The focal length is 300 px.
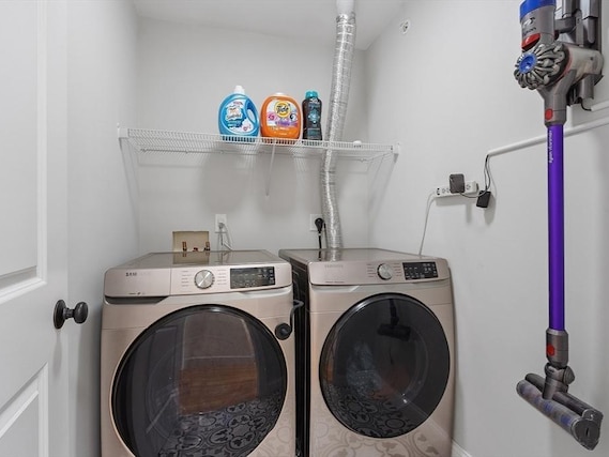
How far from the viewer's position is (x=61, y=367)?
785 millimetres

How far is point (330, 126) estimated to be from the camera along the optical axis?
1883 mm

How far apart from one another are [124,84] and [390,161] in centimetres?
157

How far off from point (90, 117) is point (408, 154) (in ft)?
5.06

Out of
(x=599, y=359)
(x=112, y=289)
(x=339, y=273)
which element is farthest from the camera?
(x=339, y=273)

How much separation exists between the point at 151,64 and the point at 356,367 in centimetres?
209

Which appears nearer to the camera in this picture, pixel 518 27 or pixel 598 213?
pixel 598 213

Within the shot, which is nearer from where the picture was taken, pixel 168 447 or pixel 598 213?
pixel 598 213

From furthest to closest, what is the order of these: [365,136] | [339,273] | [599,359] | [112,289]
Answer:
[365,136]
[339,273]
[112,289]
[599,359]

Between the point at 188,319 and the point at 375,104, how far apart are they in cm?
183

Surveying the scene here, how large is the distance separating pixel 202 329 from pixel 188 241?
2.21 feet

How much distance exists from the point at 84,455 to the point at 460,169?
1.84 m

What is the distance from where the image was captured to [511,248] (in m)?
1.14

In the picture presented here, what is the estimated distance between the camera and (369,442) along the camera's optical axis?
1314mm

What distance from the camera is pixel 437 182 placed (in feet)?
5.03

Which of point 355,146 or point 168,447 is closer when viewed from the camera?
point 168,447

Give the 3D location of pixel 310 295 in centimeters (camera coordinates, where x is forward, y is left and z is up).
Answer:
(127, -3, -28)

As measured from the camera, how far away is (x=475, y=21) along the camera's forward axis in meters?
1.28

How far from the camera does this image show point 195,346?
114cm

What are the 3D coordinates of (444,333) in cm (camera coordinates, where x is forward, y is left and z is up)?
(138, -63, -47)

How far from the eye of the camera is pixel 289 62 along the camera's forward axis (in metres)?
2.12

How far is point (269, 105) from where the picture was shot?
1.68 meters

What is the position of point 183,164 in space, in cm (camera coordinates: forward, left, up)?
(193, 78, 41)
